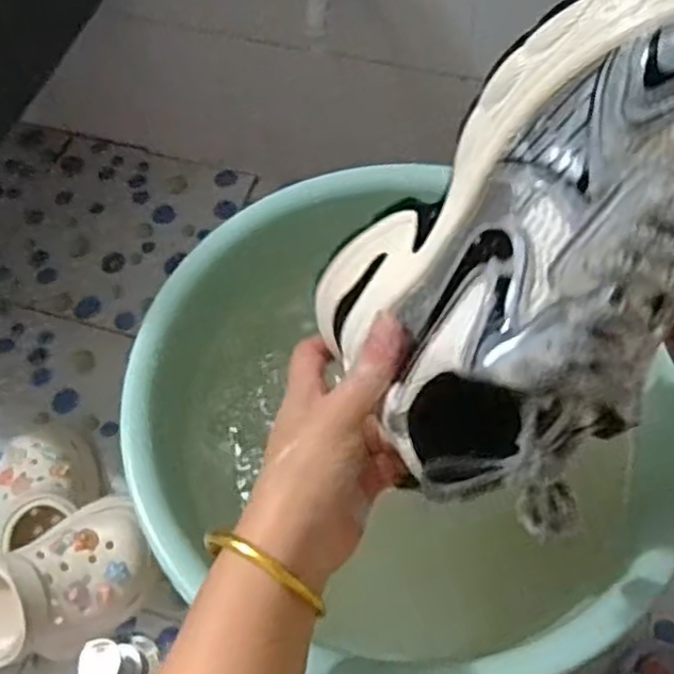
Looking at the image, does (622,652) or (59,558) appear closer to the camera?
(59,558)

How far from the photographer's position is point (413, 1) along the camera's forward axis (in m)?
0.741

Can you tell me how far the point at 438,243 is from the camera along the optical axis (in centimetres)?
30.9

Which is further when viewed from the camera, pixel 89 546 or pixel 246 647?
pixel 89 546

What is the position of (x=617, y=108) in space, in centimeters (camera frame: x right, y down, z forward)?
(9.2, -7.6, 24.5)

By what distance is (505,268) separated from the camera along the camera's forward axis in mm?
272

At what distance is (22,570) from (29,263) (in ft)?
1.574

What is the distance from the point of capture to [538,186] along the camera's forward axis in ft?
0.873

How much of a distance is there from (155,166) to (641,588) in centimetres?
88.2

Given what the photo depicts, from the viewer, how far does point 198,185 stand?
1.055m

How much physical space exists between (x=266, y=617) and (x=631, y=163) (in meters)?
0.212

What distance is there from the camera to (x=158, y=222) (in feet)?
3.430

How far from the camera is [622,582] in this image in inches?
15.31

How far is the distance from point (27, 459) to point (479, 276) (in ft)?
2.117

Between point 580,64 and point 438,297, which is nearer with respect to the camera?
point 580,64

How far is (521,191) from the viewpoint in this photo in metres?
0.270

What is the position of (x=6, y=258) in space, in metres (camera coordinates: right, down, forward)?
(-0.441, -0.106, 1.004)

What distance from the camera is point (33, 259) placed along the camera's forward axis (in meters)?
1.004

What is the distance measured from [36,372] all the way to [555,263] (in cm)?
79.7

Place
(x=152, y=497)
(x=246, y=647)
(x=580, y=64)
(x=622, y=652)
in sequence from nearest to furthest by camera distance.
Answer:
(x=580, y=64) < (x=246, y=647) < (x=152, y=497) < (x=622, y=652)

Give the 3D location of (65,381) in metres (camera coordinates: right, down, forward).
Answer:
(-0.328, 0.053, 0.914)

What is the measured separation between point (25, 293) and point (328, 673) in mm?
759

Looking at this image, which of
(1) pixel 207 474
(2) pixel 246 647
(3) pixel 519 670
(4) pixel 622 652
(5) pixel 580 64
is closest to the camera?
(5) pixel 580 64
